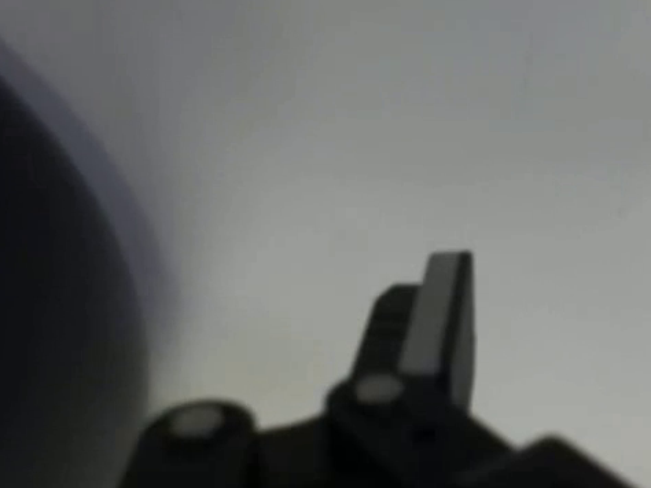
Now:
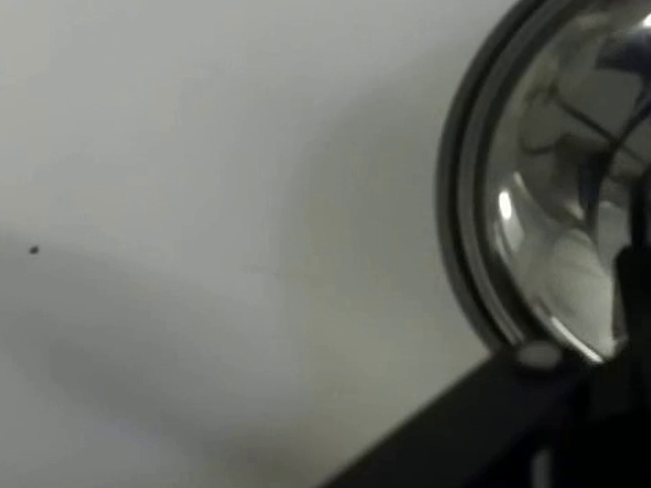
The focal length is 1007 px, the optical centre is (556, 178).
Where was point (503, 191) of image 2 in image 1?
out of view
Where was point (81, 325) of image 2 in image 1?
out of view
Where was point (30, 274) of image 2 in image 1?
out of view
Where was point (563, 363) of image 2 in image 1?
on the gripper
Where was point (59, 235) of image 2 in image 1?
out of view
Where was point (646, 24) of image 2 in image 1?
out of view
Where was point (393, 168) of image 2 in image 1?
out of view
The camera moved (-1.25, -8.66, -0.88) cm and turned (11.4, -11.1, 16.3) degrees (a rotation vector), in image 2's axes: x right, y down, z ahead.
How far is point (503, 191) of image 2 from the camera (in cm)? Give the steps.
Match in image 1: out of view, so can't triangulate
Estimated depth ≈ 18.7 cm
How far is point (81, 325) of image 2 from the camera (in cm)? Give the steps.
Match in image 1: out of view, so can't triangulate
Estimated depth ≈ 22.6 cm
